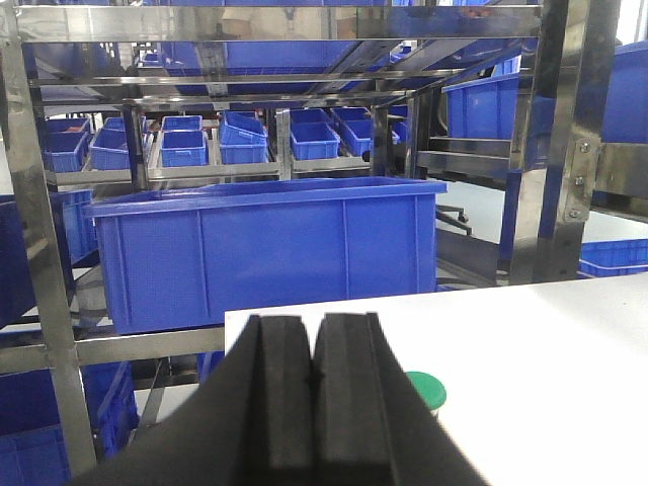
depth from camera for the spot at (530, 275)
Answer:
725 millimeters
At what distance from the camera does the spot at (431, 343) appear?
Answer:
508 millimeters
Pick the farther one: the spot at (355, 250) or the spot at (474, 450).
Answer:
The spot at (355, 250)
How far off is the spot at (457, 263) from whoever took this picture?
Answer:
927 millimeters
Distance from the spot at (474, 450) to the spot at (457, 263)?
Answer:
585 millimeters
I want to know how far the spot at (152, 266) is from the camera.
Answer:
625 millimeters
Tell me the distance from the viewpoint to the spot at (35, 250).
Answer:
598 millimeters
